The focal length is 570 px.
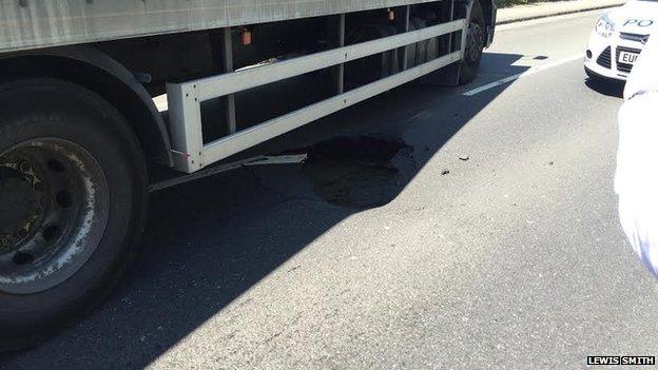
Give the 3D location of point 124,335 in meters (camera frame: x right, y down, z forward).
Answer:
(-1.05, 0.78, 2.96)

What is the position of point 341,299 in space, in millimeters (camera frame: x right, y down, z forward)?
(70, 662, 3303)

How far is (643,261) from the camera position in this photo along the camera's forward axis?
2.20m

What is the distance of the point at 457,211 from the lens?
452 centimetres

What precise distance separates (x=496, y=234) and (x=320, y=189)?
1474 mm

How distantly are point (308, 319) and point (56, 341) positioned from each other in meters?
1.29

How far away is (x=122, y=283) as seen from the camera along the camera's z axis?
11.1 feet

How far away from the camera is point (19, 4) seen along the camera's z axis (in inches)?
91.5

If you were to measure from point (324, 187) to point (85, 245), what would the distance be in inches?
88.0

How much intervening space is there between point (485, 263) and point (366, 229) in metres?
0.87

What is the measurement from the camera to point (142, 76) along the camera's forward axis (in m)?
3.22

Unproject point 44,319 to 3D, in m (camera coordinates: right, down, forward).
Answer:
(-1.40, 0.67, 2.83)

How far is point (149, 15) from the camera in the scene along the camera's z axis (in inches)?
114

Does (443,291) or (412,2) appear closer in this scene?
(443,291)

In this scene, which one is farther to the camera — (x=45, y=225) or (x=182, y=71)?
(x=182, y=71)

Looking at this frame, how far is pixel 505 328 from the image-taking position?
10.1ft

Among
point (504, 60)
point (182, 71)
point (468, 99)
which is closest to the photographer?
point (182, 71)

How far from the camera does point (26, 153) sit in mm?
2820

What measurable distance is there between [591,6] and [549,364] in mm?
22853

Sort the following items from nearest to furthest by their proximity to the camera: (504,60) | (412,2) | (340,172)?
(340,172), (412,2), (504,60)

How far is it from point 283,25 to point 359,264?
94.5 inches

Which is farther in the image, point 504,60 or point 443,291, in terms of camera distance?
point 504,60

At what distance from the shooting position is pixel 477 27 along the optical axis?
8.59 metres
